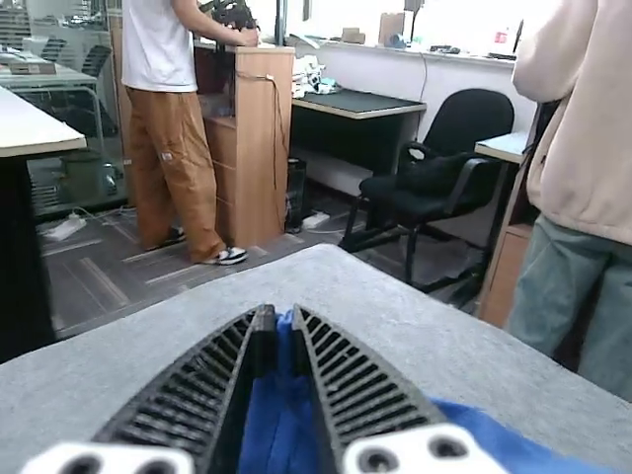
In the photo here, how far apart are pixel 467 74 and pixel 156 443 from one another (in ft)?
7.55

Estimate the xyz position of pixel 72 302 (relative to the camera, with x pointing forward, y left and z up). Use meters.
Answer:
(1.798, 0.923, -0.276)

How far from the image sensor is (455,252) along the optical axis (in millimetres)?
2293

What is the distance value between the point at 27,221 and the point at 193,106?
0.90 metres

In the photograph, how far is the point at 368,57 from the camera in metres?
2.48

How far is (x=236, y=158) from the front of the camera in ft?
6.79

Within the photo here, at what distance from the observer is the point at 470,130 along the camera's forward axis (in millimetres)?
2068

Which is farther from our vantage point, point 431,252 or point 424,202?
point 431,252

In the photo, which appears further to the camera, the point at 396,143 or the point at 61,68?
the point at 61,68

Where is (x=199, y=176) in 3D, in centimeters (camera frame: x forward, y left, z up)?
(199.7, 46.4, 25.4)

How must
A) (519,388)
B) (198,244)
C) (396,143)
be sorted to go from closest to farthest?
(519,388) < (198,244) < (396,143)

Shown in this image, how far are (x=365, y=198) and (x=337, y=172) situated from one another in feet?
2.72

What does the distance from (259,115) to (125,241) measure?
92.6 centimetres

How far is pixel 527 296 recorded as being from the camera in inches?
40.51

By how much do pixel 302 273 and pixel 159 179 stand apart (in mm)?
1676

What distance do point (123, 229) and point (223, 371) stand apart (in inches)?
96.94

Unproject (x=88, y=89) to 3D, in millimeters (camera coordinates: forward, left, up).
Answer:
(2918, 1396, 930)

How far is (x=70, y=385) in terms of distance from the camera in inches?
17.51

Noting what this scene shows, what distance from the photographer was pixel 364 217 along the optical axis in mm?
2557

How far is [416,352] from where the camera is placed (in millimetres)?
530

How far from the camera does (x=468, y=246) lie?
2.34 m

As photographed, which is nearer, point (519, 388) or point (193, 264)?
point (519, 388)

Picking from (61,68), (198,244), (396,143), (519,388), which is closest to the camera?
(519,388)
